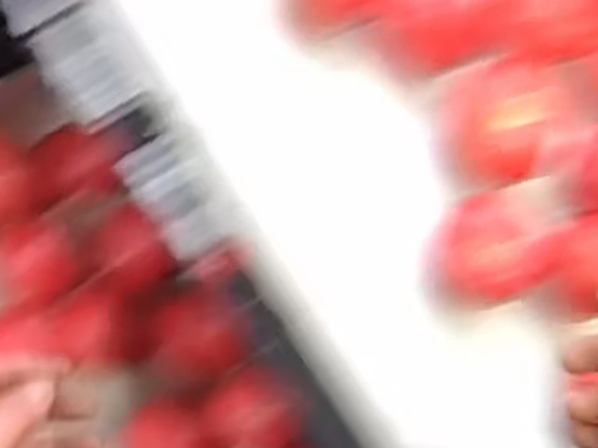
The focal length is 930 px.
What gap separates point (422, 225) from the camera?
23.42 inches

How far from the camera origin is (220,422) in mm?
648

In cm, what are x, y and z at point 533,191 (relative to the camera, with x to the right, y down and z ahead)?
(14.7, -2.1, 57.9)

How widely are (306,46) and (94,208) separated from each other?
19.3 cm

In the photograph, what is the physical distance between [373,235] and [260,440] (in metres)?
0.169

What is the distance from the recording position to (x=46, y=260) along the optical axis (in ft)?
2.236

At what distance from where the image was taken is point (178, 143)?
0.569m

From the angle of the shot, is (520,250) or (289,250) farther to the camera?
(289,250)

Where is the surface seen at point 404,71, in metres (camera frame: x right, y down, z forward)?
(0.067, -0.095, 0.596)

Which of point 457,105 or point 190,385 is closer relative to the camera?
point 457,105

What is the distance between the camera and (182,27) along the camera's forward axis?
60.8 cm

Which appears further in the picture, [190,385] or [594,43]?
[190,385]

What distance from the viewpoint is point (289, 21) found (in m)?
0.603

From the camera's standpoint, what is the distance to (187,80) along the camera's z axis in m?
0.606

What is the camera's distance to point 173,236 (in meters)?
0.547

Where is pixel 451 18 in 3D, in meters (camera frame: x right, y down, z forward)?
(0.096, -0.127, 0.587)

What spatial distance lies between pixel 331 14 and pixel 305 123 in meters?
0.069

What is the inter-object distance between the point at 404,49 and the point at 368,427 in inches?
9.31

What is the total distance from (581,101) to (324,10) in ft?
0.556

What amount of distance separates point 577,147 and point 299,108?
17.8 centimetres

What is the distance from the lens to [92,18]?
597 mm
